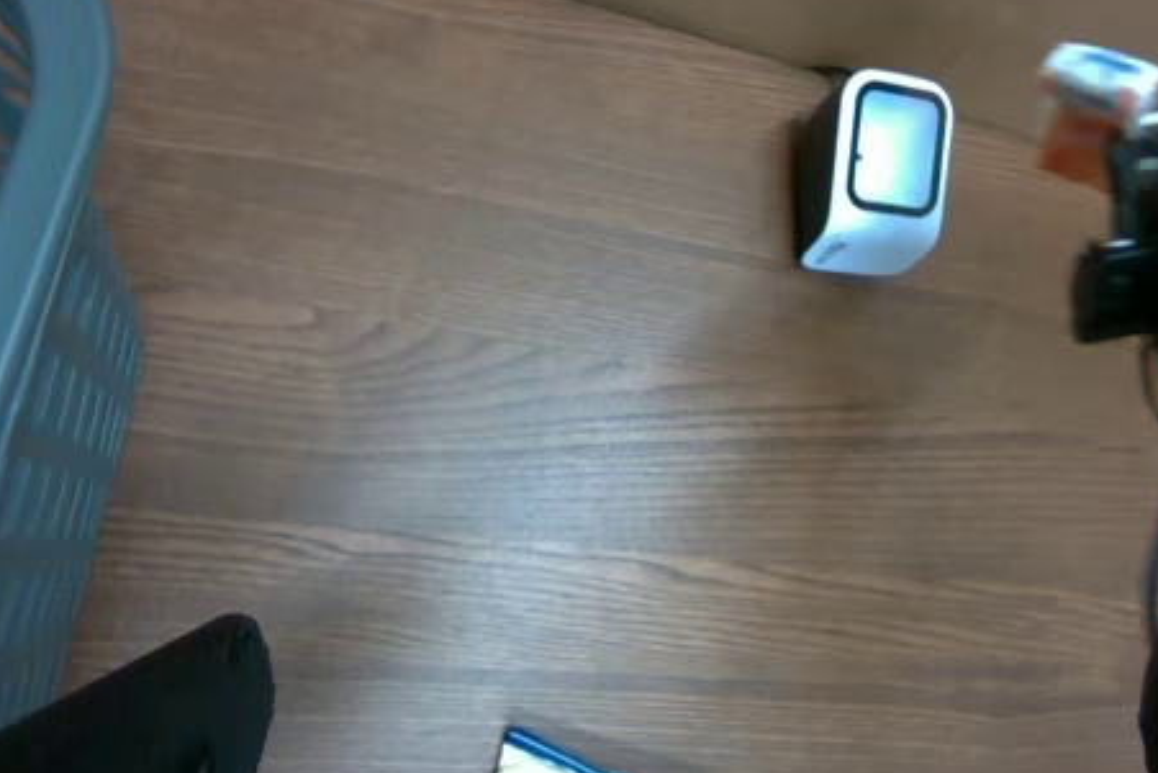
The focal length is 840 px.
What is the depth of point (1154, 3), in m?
0.559
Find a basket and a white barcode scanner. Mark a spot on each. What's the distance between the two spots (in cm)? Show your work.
Basket: at (1, 301), depth ~ 20.1 cm
White barcode scanner: at (874, 150), depth ~ 55.5 cm
Gap in the image plane ~ 31.7 cm
Depth gap = 55.5 - 20.1 = 35.4 cm
Total distance = sqrt(gap in the image plane**2 + depth gap**2) = sqrt(31.7**2 + 35.4**2) = 47.5 cm
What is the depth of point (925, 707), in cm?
57.4
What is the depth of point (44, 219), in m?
0.208
